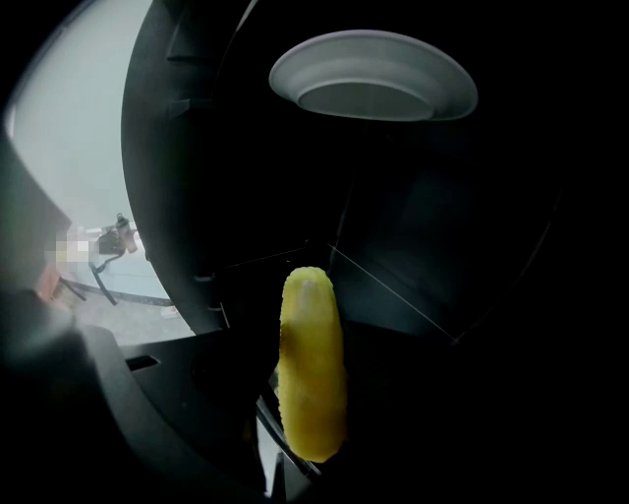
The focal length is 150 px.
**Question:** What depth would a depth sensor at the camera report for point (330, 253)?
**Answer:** 12.4 in

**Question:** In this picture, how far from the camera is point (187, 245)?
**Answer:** 6.0 in

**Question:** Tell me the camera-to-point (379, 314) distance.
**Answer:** 9.5 in

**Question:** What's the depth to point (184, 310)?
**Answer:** 7.2 in

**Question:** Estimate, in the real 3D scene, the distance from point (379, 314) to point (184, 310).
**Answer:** 13.1 in

